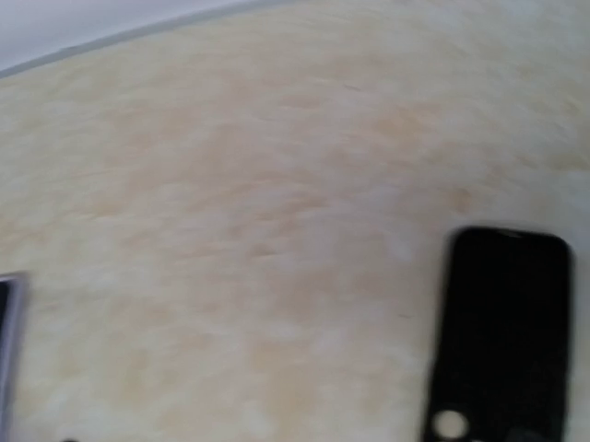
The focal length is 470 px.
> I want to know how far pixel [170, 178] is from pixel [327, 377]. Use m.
Approximately 0.199 m.
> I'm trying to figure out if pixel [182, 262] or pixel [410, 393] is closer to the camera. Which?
Pixel [410, 393].
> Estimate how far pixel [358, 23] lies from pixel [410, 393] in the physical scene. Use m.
Approximately 0.310 m.
